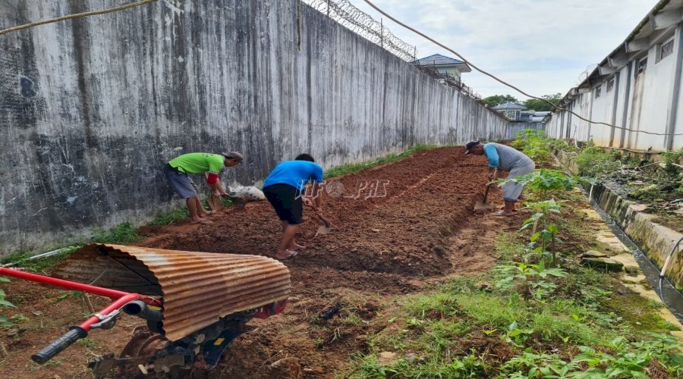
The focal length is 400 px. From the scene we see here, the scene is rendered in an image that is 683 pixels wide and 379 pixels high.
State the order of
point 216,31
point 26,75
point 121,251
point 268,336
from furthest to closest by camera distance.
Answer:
point 216,31
point 26,75
point 268,336
point 121,251

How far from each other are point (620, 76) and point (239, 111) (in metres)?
12.7

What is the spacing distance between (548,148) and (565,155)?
4810 millimetres

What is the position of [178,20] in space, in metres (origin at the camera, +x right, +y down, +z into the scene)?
(-2.47, -2.56, 6.05)

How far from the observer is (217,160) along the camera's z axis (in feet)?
19.3

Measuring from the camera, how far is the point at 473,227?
18.9 feet

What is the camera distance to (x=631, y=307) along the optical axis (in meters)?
2.93

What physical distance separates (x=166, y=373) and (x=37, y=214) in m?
3.23

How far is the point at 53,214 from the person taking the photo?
4484 mm

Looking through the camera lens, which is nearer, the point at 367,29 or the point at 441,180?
the point at 441,180

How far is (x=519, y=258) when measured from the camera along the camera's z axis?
396 centimetres

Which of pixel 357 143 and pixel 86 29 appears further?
pixel 357 143

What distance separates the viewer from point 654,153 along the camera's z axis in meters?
8.40

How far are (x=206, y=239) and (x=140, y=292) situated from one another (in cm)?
275

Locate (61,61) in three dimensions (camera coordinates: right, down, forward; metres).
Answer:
(-3.16, -1.44, 4.49)

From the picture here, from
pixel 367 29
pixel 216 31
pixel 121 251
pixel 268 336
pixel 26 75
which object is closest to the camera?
pixel 121 251

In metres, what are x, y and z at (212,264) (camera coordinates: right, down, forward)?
(-0.70, 0.41, 2.17)

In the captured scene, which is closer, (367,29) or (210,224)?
(210,224)

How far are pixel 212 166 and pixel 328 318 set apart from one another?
3.57 meters

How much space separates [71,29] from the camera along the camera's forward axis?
4578 mm

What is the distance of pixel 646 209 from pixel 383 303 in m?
4.53

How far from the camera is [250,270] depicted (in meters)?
2.29

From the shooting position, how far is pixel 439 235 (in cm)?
494
